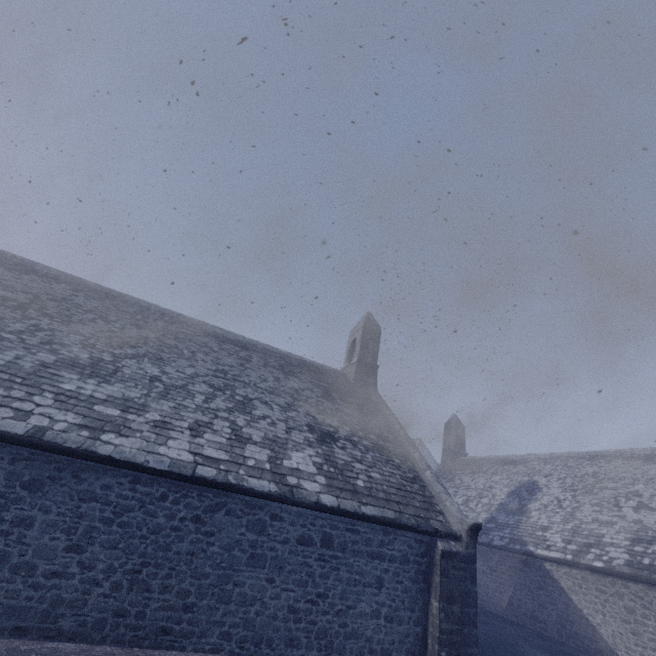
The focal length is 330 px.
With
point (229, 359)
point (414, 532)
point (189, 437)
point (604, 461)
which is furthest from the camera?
point (604, 461)

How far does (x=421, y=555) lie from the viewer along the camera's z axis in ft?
28.4

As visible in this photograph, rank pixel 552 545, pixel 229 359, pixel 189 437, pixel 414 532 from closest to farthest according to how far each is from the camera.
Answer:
pixel 189 437
pixel 414 532
pixel 229 359
pixel 552 545

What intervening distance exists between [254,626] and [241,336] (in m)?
10.9

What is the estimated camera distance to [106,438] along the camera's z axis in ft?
22.8

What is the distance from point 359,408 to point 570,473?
15.4 meters

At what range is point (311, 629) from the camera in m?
7.05

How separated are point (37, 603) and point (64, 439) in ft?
8.73

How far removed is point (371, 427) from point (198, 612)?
7792mm

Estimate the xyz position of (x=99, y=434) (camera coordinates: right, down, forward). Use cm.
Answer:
(-485, 226, 698)

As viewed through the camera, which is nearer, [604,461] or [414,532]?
[414,532]

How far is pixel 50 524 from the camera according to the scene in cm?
602

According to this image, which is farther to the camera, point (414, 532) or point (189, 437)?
point (414, 532)

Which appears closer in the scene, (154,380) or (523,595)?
(154,380)

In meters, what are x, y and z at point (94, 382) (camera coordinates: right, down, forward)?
(-5.92, 1.39, 8.32)

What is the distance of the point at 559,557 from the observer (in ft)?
47.2

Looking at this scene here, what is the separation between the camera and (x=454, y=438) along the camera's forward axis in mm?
30547

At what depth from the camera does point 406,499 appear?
957cm

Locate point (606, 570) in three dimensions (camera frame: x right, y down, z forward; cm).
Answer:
(1084, 944, 1277)

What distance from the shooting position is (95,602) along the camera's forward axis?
19.3 ft

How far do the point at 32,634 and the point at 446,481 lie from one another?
1055 inches

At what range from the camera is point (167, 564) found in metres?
6.48

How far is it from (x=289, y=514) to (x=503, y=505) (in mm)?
17891
